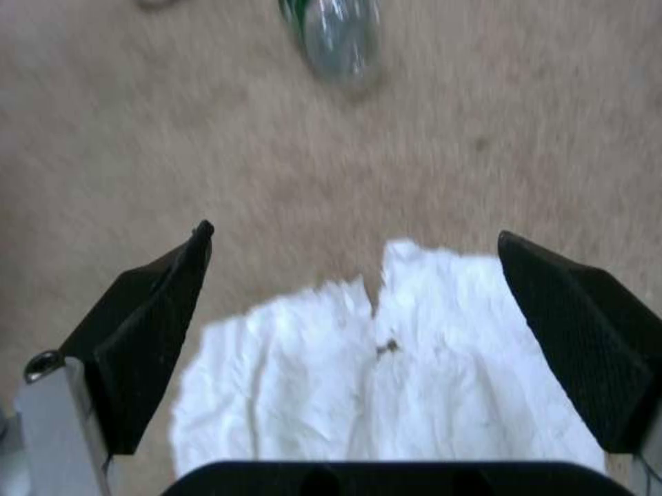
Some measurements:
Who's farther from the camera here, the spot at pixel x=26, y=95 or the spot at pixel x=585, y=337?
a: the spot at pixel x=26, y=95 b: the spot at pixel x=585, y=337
a
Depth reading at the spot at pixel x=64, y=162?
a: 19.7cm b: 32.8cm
a
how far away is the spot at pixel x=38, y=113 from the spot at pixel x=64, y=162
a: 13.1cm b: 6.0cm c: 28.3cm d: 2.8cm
d
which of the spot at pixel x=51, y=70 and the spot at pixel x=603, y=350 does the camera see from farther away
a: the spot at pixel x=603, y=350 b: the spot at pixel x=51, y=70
b
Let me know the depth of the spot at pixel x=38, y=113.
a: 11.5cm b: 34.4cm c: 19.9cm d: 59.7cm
c
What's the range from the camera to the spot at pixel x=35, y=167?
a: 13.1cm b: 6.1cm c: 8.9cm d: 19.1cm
d
